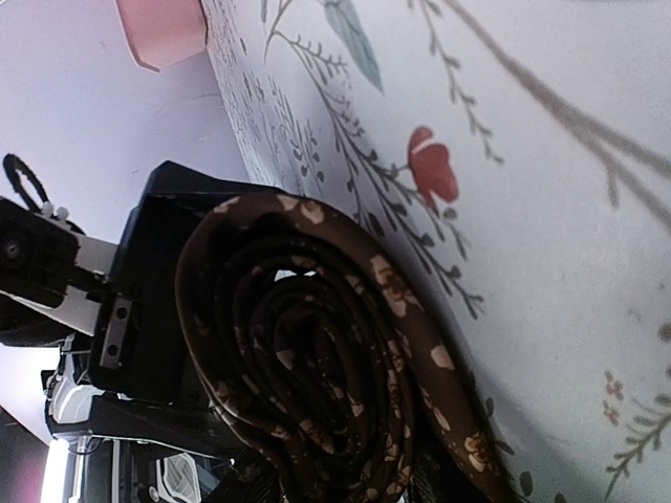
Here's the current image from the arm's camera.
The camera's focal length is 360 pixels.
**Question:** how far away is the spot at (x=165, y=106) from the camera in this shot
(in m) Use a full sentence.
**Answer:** The camera is separated from the spot at (x=165, y=106) by 0.553 metres.

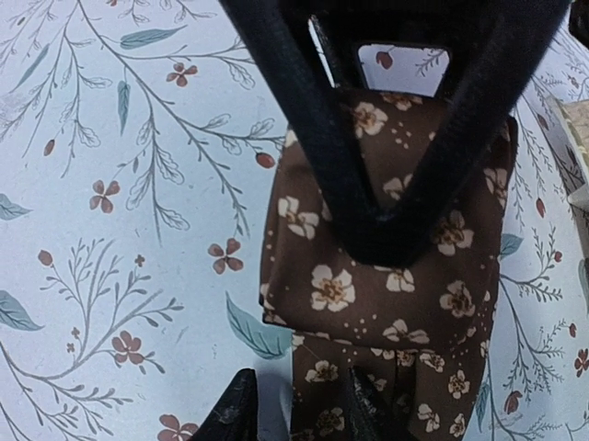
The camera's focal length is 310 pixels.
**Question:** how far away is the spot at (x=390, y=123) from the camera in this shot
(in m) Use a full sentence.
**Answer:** The camera is separated from the spot at (x=390, y=123) by 0.069 metres.

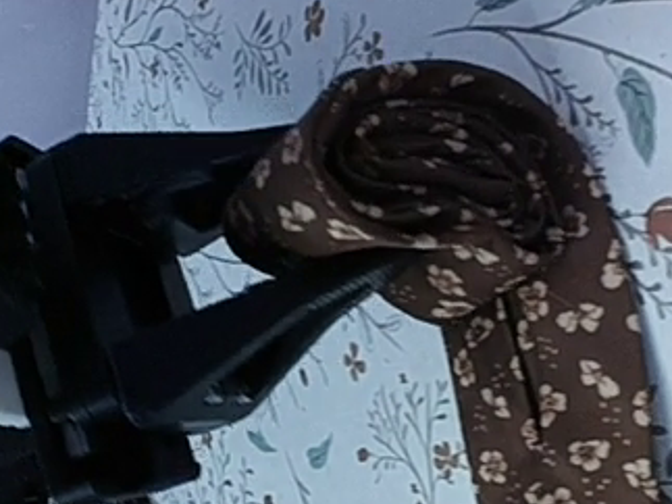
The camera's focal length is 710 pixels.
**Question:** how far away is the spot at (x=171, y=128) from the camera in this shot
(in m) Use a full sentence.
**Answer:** The camera is separated from the spot at (x=171, y=128) by 0.428 metres.

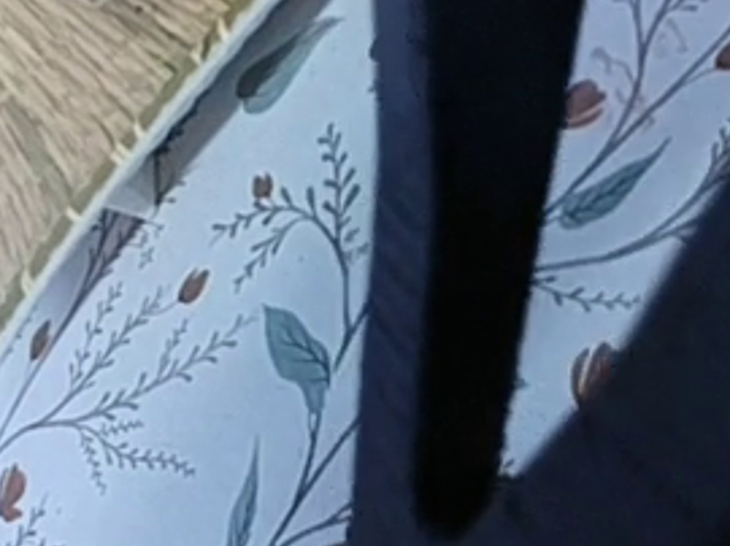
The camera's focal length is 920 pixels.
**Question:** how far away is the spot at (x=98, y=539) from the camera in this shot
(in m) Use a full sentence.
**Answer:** The camera is separated from the spot at (x=98, y=539) by 0.204 metres.

